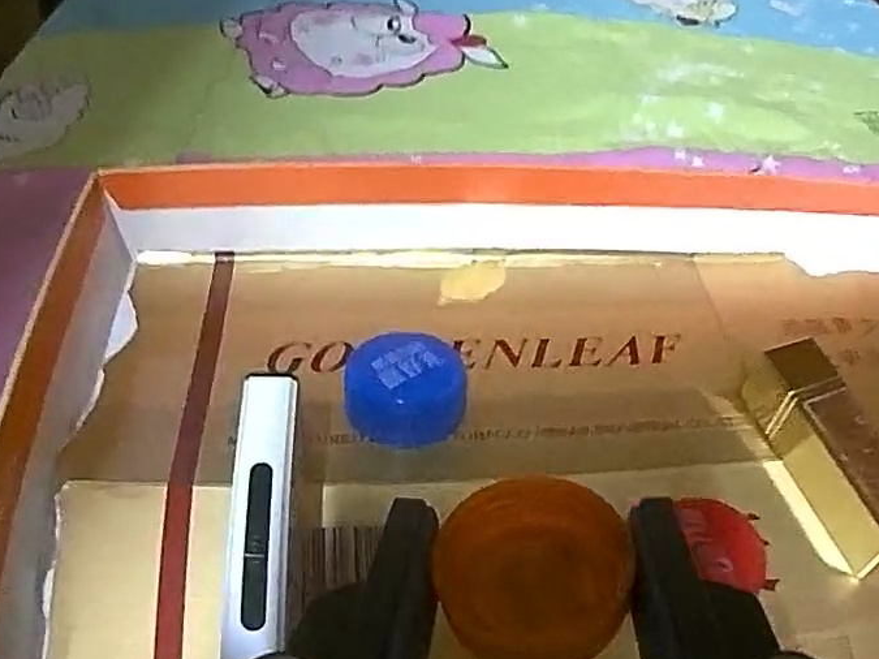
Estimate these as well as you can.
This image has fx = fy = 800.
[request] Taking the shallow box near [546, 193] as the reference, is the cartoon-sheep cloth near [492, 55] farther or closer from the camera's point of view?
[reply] Farther
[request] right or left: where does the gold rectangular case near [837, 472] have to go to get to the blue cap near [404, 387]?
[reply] Left
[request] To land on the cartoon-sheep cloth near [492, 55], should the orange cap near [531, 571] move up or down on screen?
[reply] Up
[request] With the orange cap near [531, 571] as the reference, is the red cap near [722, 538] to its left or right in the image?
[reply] Right
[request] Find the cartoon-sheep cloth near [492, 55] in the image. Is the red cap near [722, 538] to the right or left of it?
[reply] Right
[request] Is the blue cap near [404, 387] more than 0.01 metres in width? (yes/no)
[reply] Yes
